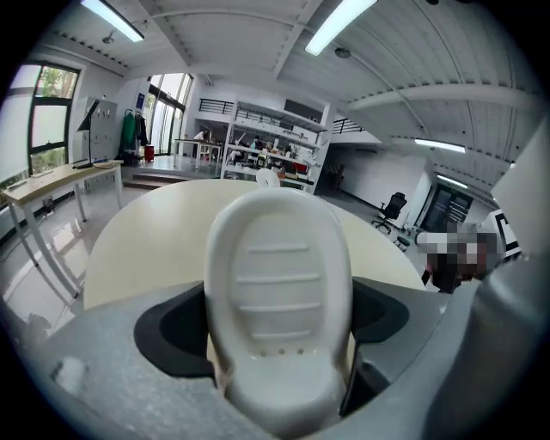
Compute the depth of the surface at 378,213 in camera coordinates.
425.5 cm.
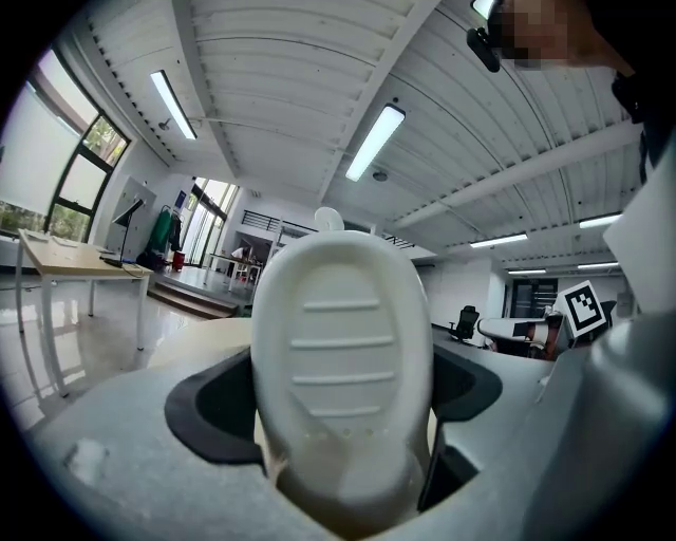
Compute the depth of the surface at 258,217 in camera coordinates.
548.8 cm.
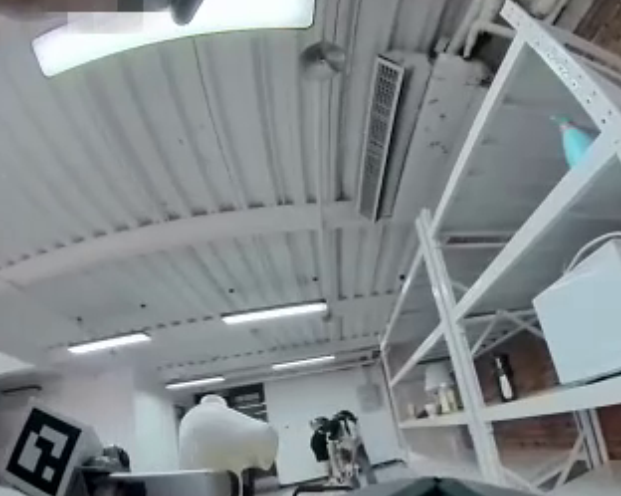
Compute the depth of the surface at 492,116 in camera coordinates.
76.4 cm.
